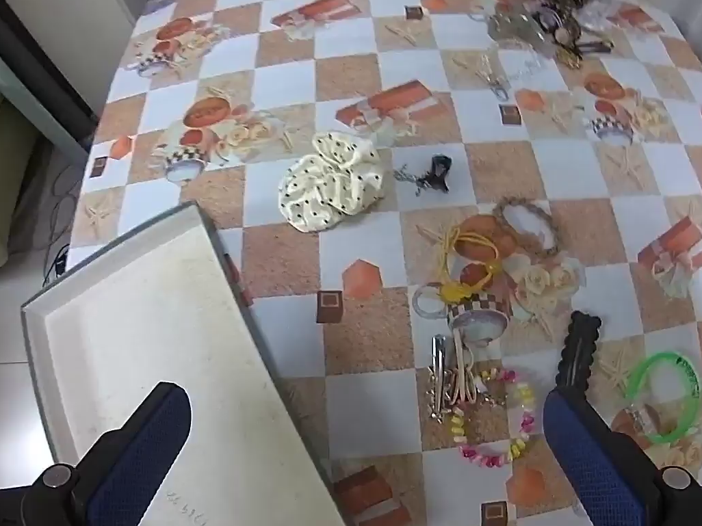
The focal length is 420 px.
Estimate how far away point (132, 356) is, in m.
0.313
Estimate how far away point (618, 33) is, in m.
0.417
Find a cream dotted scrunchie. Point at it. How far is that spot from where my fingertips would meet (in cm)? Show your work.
Where the fingertips would meet: pixel (363, 374), depth ≈ 13.1 cm
Cream dotted scrunchie: pixel (334, 181), depth ≈ 33.1 cm
Ahead = object depth - fingertip depth = 33.1 - 13.1 = 20.0 cm
Right of the fingertips ≈ -2.3 cm
Down from the fingertips ≈ -10.1 cm
Straight-line distance = √(ahead² + right² + down²) = √(20.0² + (-2.3)² + (-10.1)²) = 22.5 cm
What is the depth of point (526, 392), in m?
0.292
